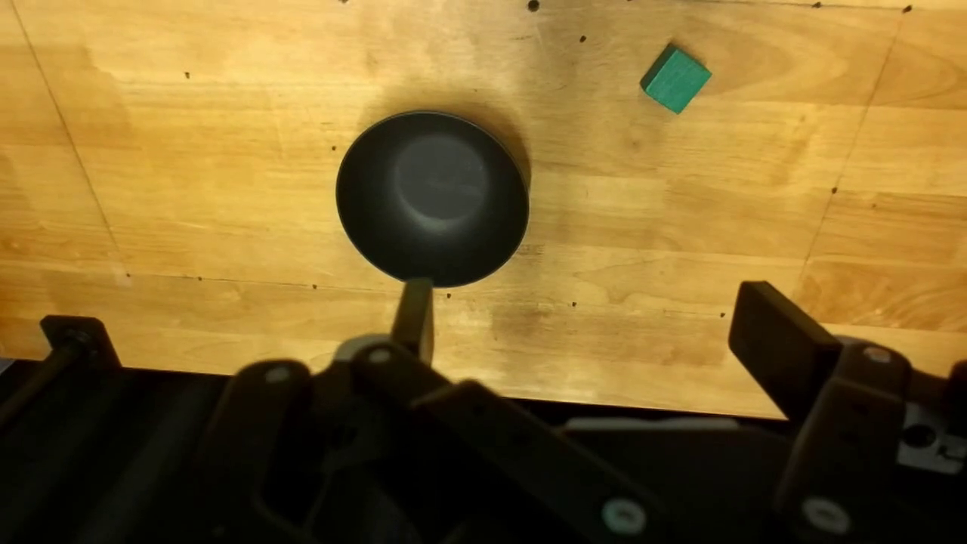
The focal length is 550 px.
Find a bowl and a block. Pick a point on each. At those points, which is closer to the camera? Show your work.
Bowl: at (434, 198), depth ≈ 54.9 cm
Block: at (675, 78), depth ≈ 44.9 cm
Compare the depths: 44.9 < 54.9
Answer: block
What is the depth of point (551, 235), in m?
0.558
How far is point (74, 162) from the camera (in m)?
0.577
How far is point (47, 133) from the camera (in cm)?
56.4
